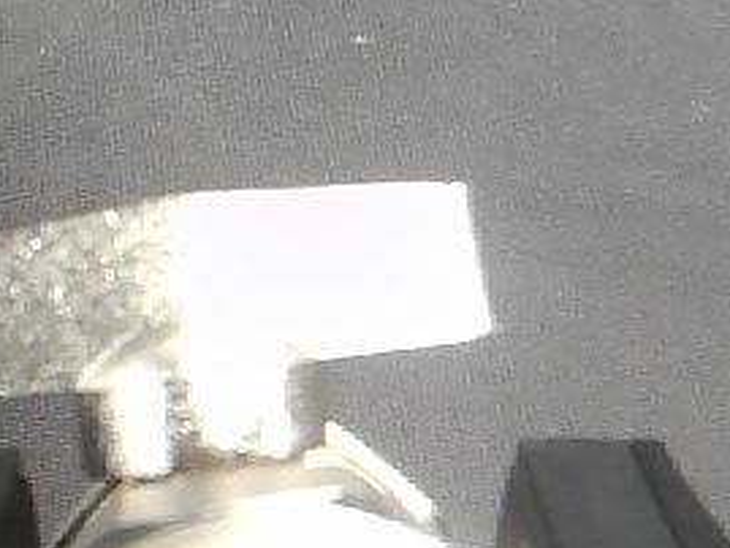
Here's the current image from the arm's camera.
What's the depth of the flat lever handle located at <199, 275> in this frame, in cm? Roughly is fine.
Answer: Approximately 11 cm
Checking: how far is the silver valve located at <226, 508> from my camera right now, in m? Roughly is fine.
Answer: Approximately 0.10 m
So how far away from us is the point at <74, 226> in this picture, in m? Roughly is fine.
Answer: Approximately 0.11 m
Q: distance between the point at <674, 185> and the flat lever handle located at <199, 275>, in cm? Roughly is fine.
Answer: Approximately 40 cm
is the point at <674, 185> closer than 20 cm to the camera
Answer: No
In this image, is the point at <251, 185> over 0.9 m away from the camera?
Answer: No
